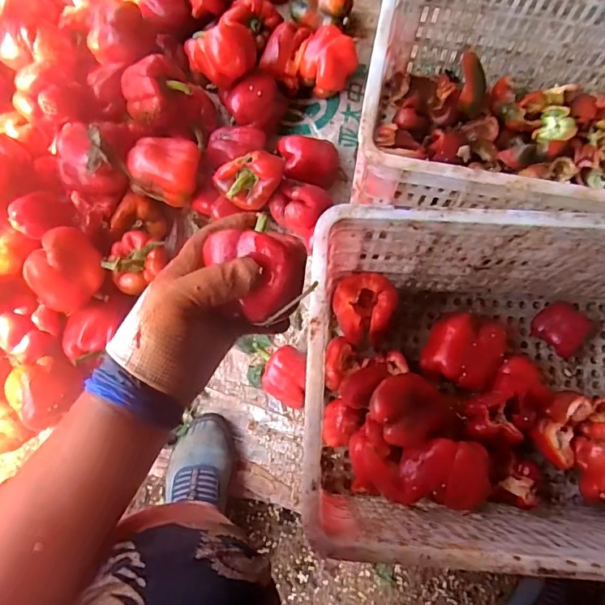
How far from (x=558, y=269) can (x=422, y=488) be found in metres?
0.341

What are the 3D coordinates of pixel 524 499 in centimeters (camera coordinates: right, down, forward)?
(30.8, 27.3, 67.7)

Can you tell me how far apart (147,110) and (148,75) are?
0.049m

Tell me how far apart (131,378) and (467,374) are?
509mm

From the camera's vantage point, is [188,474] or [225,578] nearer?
[225,578]

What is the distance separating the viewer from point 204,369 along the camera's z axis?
358mm

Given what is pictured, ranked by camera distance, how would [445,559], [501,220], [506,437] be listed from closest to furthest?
[445,559] < [501,220] < [506,437]

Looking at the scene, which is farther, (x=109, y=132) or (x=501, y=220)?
(x=109, y=132)

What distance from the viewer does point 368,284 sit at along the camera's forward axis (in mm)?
702

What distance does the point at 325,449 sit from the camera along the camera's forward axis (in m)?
0.731

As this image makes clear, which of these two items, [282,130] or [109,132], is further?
[282,130]

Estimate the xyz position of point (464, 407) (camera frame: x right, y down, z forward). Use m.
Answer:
(0.227, 0.147, 0.683)

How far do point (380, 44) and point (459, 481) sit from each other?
0.542m

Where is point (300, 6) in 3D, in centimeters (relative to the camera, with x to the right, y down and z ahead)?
(-0.4, -52.4, 86.1)

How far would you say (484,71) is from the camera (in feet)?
2.693

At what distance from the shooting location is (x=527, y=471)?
0.681 metres

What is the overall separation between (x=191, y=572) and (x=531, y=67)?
871mm

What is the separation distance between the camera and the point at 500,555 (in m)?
0.447

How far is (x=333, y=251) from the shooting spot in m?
0.616

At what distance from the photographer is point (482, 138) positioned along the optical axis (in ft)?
2.721

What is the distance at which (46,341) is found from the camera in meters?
0.721

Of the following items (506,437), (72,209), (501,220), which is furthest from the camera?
(72,209)

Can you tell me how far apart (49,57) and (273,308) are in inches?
26.07
